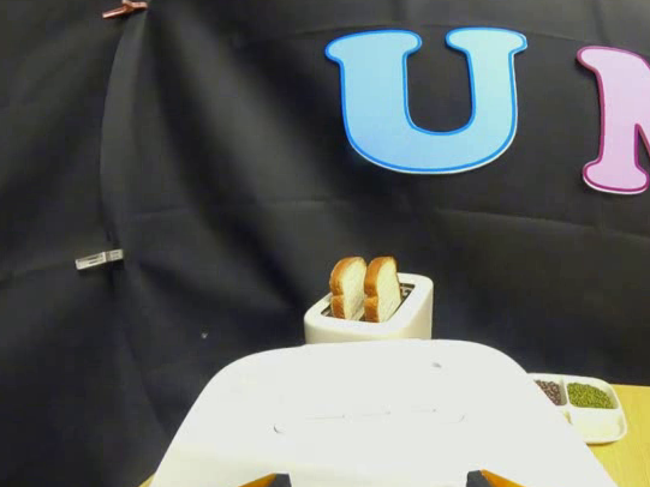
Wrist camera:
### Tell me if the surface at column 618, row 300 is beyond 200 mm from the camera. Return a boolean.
True

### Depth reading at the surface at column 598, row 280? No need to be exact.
487 mm

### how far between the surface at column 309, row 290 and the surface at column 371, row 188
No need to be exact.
231 mm

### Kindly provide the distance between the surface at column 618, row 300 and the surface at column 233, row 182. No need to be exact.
694 mm

